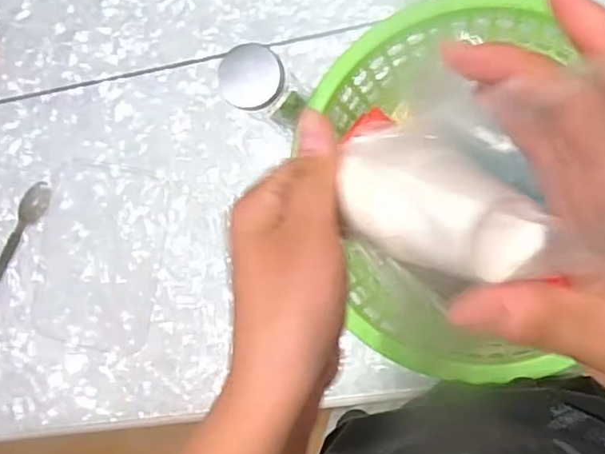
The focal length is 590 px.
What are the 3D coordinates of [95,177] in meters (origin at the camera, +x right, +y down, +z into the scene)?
(-0.230, -0.055, 0.685)

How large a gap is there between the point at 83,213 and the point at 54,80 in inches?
6.26

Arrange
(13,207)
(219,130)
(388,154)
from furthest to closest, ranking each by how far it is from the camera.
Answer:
(13,207), (219,130), (388,154)

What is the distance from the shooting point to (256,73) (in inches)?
18.56

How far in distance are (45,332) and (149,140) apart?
25.1 cm

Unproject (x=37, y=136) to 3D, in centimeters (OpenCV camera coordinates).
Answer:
(-30.4, -10.4, 71.2)

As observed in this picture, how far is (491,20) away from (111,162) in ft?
1.411

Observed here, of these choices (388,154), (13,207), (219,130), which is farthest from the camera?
(13,207)

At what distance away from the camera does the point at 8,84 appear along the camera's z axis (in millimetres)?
719

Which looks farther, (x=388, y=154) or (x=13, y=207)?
(x=13, y=207)

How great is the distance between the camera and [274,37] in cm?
64.3

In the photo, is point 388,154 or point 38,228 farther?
point 38,228

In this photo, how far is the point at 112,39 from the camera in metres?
0.692

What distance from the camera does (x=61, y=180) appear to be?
0.708 metres

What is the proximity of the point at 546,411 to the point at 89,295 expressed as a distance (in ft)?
1.663

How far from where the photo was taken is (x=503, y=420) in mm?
334

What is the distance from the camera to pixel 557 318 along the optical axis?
184 millimetres

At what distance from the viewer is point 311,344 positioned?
0.820ft

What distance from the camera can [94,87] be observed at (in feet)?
2.283

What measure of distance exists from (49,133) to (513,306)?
649 mm

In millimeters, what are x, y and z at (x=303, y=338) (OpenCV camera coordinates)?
(1, 47, 249)

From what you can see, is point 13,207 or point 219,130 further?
point 13,207

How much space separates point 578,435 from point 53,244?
580mm
